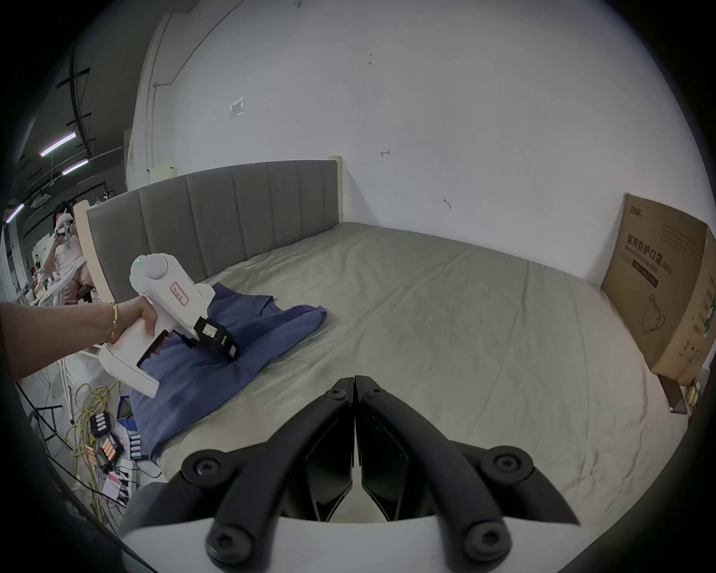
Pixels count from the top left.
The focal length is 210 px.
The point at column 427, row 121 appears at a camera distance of 74.7 centimeters.
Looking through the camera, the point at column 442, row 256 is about 74.3 centimeters away.
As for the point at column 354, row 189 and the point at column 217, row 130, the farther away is the point at column 217, row 130.
